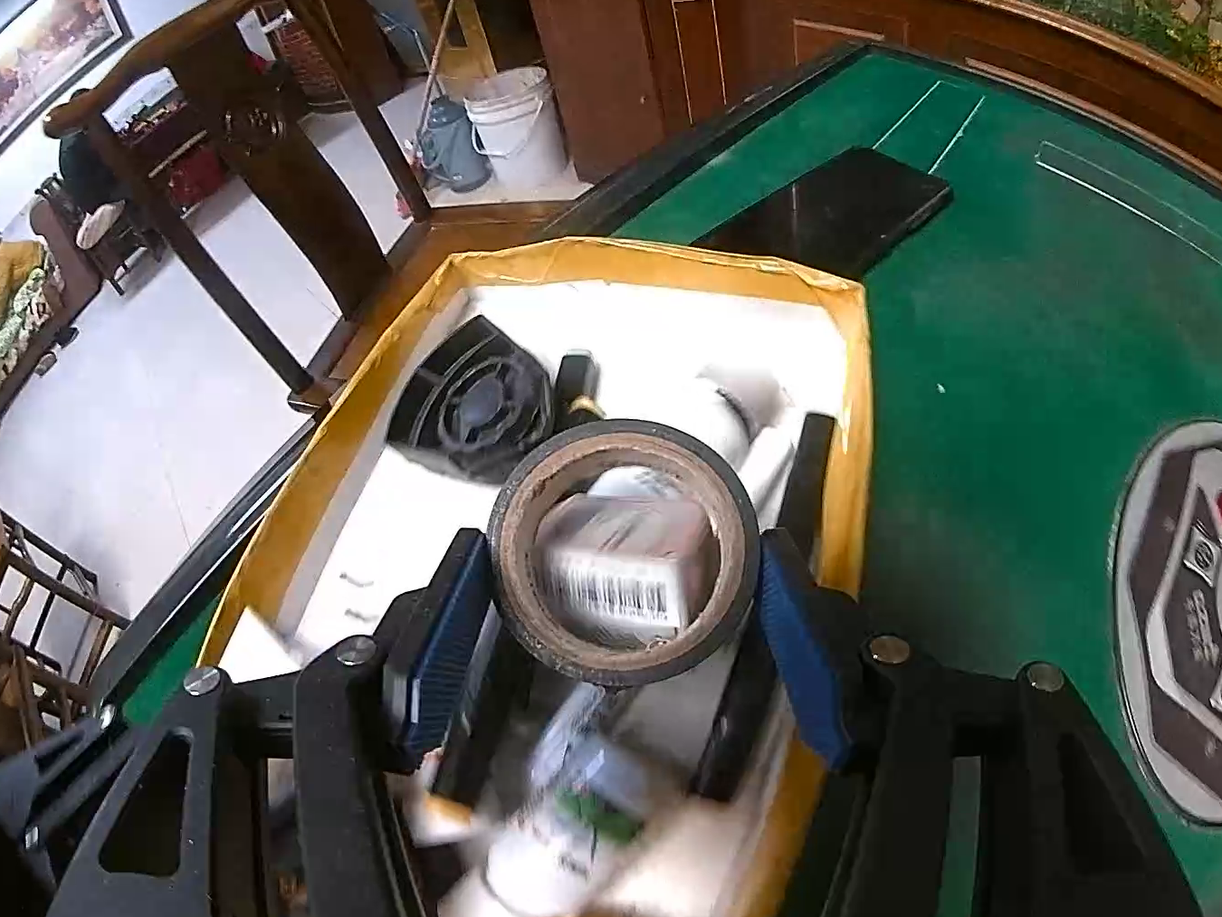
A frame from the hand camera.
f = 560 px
Q1. The tape roll near column 527, row 626 is how far from the camera? No need to be exact. Write "skip" for anything that's not in the picture.
A1. Somewhere near 103 millimetres.

